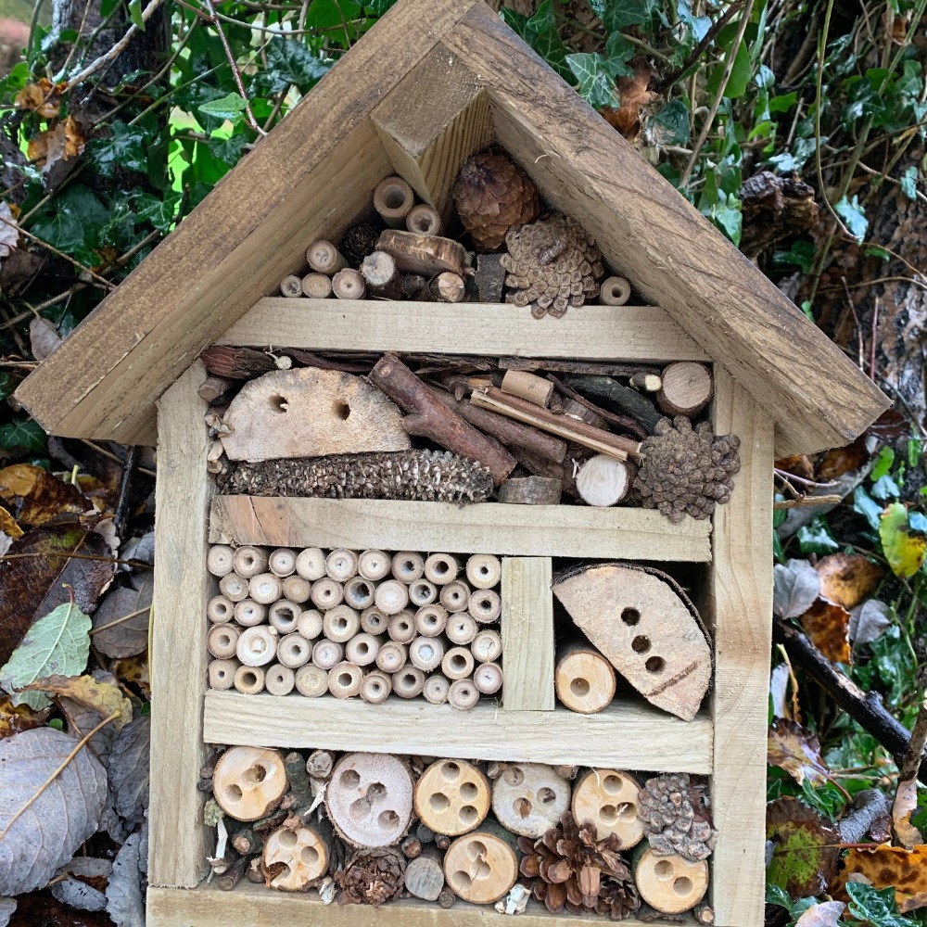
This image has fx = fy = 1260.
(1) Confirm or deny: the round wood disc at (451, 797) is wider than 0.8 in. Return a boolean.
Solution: true
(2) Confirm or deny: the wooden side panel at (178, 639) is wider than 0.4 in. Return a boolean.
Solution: true
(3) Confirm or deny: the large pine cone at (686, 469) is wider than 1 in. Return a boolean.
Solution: true
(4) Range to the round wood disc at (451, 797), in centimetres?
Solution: Maybe 56.1 cm.
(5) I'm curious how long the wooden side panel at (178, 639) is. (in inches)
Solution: Estimated 9.2 in.
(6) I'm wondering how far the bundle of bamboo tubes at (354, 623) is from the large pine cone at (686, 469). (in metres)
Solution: Roughly 0.162 m in a straight line.
